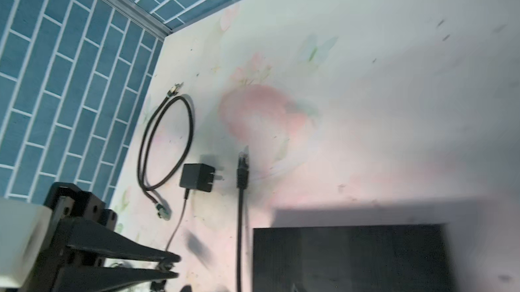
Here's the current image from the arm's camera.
What depth does the camera see the wall adapter at?
=> approximately 311 millimeters
The wall adapter: how wide?
=> approximately 34 millimeters
